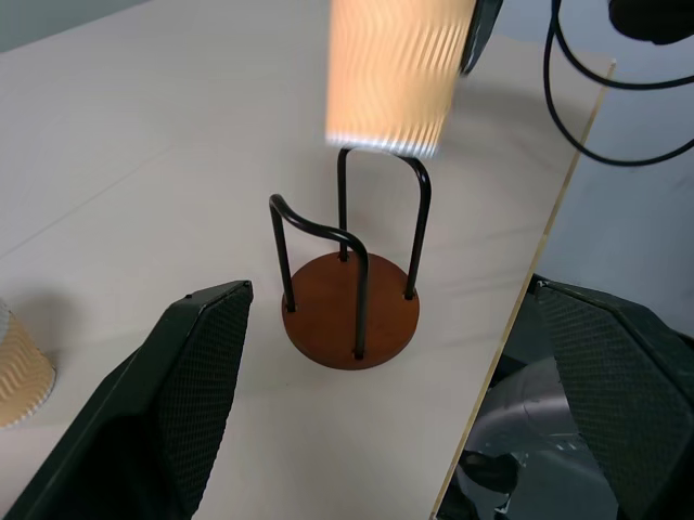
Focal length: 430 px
**Question:** How far is the surface at x=415, y=428 from me, looking through this camera, in cm? Round it. Reply in plain English.
**Answer:** 27 centimetres.

**Question:** In terms of distance to the camera, which is greater: the surface at x=516, y=202 or the surface at x=36, y=378? Reply in plain English.
**Answer:** The surface at x=516, y=202 lies farther out.

**Question:** how much farther is the surface at x=370, y=354 compared to the surface at x=640, y=362
In cm, please. Round it. Reply in plain English.
**Answer:** 23 centimetres, approximately.

**Question:** quick q: the surface at x=81, y=223 under 100 centimetres from the cam?
**Answer:** Yep

**Question:** Give me the range from the camera to the surface at x=435, y=324. In cm, please. Round it. Reply in plain English.
**Answer:** It's roughly 32 centimetres from the lens.

**Question:** What is the Euclidean distance between the surface at x=415, y=428 and the surface at x=370, y=354, in cm? Round it. Reply in plain English.
**Answer:** I'd say 6 centimetres.

**Question:** Straight-line distance, the surface at x=640, y=362 to the surface at x=435, y=324, in cm? Round it. Reply in plain English.
**Answer:** Roughly 25 centimetres.

